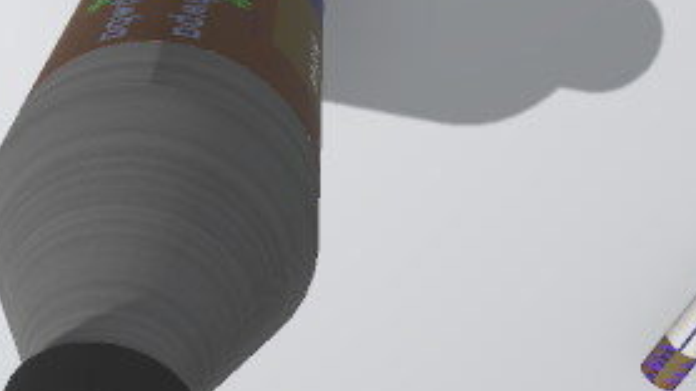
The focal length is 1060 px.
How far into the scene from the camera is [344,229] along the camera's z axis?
36.4cm

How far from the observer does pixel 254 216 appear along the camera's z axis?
7.04 inches

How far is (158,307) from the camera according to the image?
160 mm

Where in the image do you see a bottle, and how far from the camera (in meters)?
[153,211], 0.168 meters

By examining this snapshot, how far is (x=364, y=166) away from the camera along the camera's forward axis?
1.151 ft

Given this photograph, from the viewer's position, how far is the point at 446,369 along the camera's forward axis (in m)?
0.397

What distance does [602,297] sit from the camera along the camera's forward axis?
38.0 centimetres
